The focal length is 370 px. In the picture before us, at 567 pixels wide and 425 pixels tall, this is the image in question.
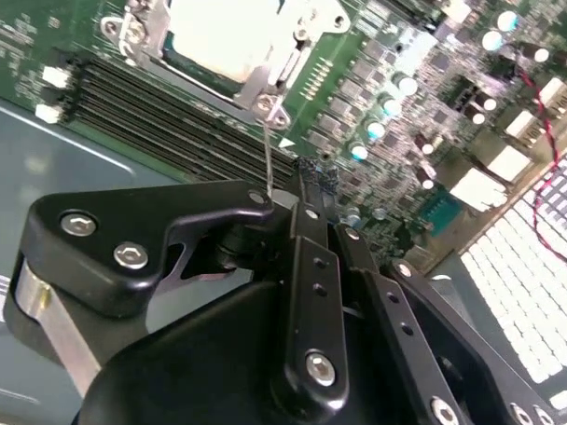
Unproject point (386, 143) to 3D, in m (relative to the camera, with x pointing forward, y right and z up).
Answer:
(0.204, 0.057, 0.038)

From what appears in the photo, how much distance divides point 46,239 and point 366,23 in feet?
0.539

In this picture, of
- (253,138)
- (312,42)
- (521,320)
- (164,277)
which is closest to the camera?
(164,277)

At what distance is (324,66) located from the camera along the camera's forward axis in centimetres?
18.4

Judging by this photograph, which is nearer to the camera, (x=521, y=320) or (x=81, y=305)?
(x=81, y=305)

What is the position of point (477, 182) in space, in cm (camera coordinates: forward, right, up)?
(18.5, 9.7, 1.5)

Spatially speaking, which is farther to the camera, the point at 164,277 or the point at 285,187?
the point at 285,187

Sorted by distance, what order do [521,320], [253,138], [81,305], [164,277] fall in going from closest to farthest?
1. [81,305]
2. [164,277]
3. [521,320]
4. [253,138]

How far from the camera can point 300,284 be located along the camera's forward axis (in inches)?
3.18

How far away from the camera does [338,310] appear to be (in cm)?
7.9

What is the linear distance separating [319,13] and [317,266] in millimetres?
129

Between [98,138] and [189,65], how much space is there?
0.226ft

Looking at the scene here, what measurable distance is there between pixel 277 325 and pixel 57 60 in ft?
0.552

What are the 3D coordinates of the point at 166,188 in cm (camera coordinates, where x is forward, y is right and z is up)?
(9.5, -3.0, 0.6)

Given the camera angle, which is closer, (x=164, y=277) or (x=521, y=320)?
(x=164, y=277)

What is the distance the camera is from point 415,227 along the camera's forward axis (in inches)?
9.23

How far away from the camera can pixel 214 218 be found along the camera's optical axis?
0.097 metres

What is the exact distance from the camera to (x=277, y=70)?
0.180 meters

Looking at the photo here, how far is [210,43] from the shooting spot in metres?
0.172

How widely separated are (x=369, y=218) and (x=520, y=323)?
0.100 meters

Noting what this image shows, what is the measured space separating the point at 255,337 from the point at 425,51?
16.7 cm

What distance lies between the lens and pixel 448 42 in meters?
0.177

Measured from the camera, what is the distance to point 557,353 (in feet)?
0.445
